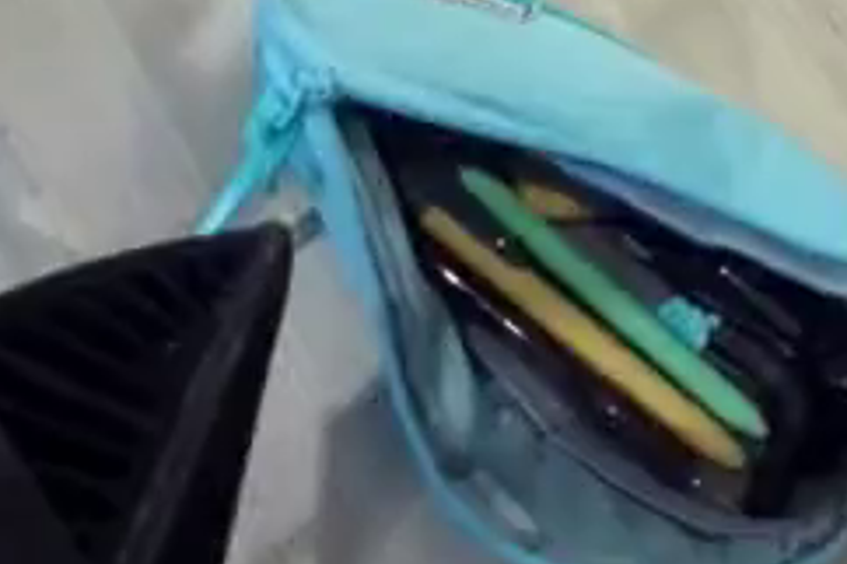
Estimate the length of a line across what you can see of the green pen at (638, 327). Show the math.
Physical size ≈ 11.4 cm
Endpoints: (460, 173), (765, 436)
Size in pixels = √((765 − 460)² + (436 − 173)²) = 403 px
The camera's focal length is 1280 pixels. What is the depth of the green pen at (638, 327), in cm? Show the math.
Depth = focal length × physical size / size in pixels = 1280 × 11.4 / 403 = 36.2 cm
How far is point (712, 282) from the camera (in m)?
0.371
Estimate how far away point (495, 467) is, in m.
0.324
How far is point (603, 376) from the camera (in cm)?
36.3
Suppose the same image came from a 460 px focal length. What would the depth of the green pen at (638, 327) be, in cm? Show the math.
Depth = focal length × physical size / size in pixels = 460 × 11.4 / 403 = 13.0 cm
